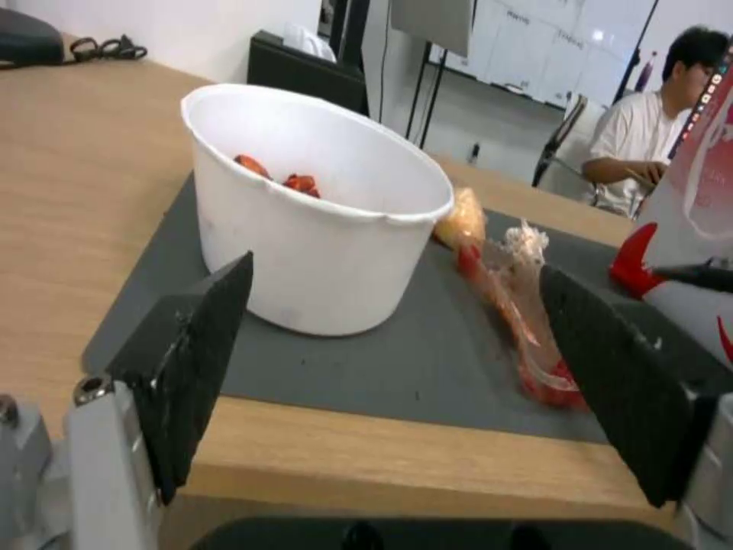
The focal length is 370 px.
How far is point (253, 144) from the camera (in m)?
0.387
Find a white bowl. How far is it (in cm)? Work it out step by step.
Position in the image: (337, 257)
Edges: (193, 152), (412, 270)
Apparent size = √((412 − 193)² + (270 − 152)²) = 249 px
Real size ≈ 17.7 cm
Distance from the camera = focal length × real size / apparent size = 370 × 17.7 / 249 = 26.3 cm
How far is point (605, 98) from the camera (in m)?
3.156
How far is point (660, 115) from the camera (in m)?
1.914
